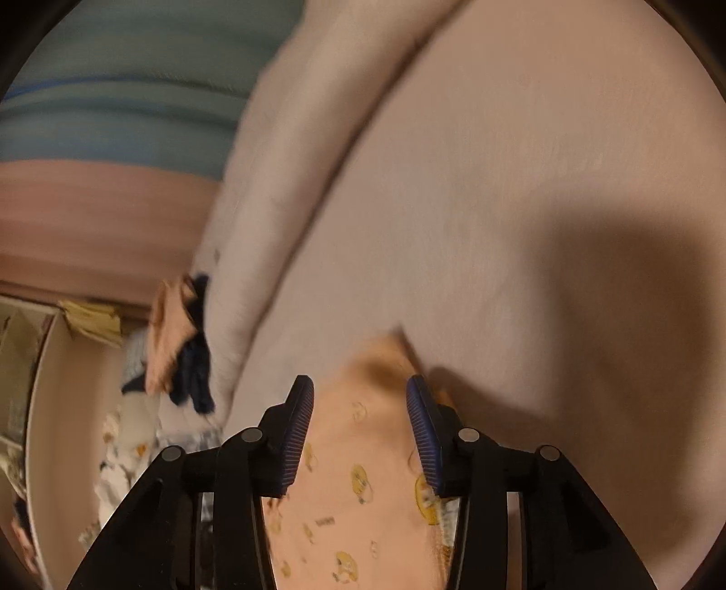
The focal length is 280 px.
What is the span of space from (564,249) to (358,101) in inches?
5.05

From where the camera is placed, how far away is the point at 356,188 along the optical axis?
6.02 inches

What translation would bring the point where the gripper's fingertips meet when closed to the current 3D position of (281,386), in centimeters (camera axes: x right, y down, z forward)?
(-7.0, 2.5, 9.7)

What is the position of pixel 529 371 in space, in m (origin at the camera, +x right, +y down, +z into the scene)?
(0.048, 0.017, 0.070)

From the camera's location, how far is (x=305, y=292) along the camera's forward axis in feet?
0.65

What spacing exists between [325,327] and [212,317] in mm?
190

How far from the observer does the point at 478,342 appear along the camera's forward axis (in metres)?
0.08

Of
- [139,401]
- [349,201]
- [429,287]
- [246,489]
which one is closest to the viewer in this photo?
[246,489]

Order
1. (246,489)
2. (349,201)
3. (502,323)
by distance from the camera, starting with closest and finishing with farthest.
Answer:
(246,489) < (502,323) < (349,201)

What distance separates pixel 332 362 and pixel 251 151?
35.1cm

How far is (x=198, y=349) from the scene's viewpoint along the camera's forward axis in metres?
0.35

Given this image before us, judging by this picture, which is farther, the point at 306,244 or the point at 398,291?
the point at 306,244

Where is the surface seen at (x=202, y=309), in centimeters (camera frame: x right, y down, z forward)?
(-24.1, -0.7, 37.3)

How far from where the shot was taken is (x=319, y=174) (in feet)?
0.50

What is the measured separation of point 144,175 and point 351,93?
0.77 metres

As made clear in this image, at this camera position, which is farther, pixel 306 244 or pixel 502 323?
pixel 306 244

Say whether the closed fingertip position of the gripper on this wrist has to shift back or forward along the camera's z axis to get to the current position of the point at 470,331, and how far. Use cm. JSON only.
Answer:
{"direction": "back", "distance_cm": 4.4}

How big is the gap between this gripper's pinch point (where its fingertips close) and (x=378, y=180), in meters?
0.11

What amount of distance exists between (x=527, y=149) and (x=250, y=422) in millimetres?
376

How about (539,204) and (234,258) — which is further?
(234,258)

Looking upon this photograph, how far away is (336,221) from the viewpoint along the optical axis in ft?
0.56

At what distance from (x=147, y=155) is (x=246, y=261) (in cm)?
66.0

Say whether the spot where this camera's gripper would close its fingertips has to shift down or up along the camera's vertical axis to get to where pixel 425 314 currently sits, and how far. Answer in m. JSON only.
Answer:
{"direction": "up", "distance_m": 0.036}

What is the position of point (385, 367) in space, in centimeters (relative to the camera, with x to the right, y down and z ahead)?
(0.9, 2.2, 11.4)

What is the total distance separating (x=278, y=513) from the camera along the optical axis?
210mm

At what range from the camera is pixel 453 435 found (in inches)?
2.88

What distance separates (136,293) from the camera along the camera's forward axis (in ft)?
2.58
